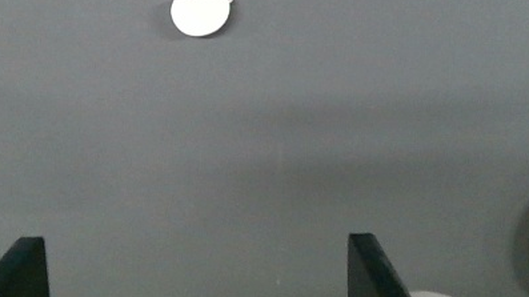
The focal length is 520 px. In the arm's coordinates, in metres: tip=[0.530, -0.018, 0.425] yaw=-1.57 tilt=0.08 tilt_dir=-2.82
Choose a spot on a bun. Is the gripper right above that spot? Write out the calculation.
Bun: pixel (201, 15)
Going straight down, the gripper lands at: (213, 66)
Error right in the image ≈ -0.011 m
Error up in the image ≈ 0.060 m
Image right, in the arm's axes = (cos(yaw), sin(yaw)) = (cos(-1.57), sin(-1.57)) = (0.001, -1.000)
Image up, in the arm's axes = (-sin(yaw), cos(yaw)) = (1.000, 0.001)
Move = error right × image right + error up × image up = -0.011 × (0.001, -1.000) + 0.060 × (1.000, 0.001) = (0.060, 0.011) m
Goal = tip + move = (0.530, -0.018) + (0.060, 0.011) = (0.590, -0.007) m
Distance to move = √(0.060² + 0.011²) = 0.061 m
Lined up (within 0.02 m)? 0.061 ≥ 0.02, so no
